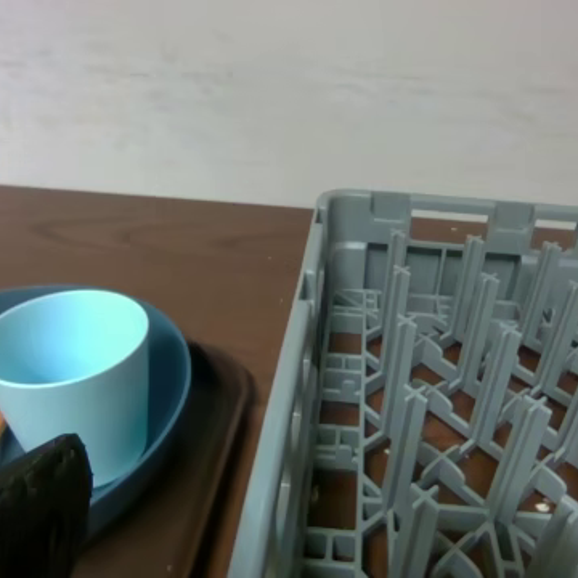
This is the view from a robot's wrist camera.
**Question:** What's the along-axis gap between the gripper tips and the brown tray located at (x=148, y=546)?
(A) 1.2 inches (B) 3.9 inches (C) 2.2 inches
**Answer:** B

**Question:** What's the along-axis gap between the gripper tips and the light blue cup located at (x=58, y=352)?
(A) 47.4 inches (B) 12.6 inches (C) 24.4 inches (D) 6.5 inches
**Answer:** D

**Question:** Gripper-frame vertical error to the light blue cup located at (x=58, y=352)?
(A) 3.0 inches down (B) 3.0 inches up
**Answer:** A

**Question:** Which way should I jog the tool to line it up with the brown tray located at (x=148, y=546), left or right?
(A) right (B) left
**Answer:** B

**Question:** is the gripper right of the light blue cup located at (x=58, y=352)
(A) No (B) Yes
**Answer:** B

